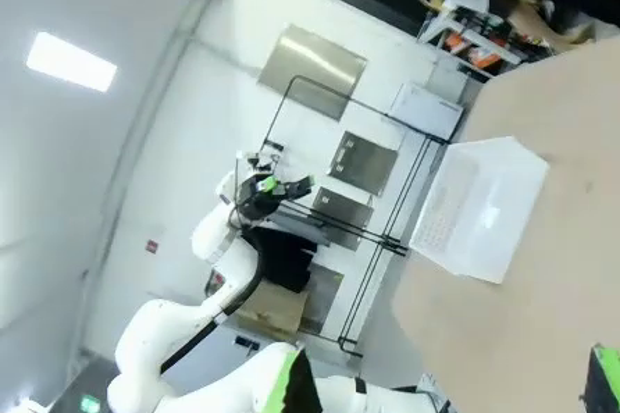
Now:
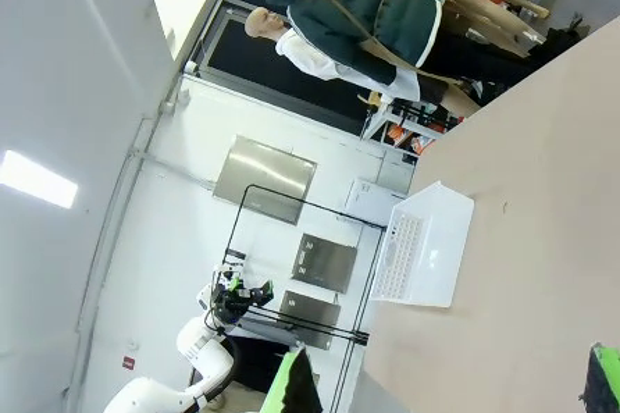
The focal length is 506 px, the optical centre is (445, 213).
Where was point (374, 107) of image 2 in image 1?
[435, 11]
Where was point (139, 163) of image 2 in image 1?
[184, 45]
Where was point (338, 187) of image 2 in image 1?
[387, 87]
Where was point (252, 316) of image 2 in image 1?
[283, 209]
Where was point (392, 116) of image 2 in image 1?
[454, 23]
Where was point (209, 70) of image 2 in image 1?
out of view
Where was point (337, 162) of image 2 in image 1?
[389, 61]
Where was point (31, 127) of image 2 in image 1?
[68, 8]
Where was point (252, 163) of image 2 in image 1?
[301, 53]
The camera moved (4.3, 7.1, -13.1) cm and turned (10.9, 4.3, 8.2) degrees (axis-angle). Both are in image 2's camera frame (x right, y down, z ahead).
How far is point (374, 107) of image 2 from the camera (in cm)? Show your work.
Same point in image 1: (435, 11)
Lens distortion: too large to triangulate
Depth by eye ≈ 359.8 cm
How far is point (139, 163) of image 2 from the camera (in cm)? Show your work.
Same point in image 1: (184, 45)
Lens distortion: too large to triangulate
Depth by eye ≈ 373.6 cm
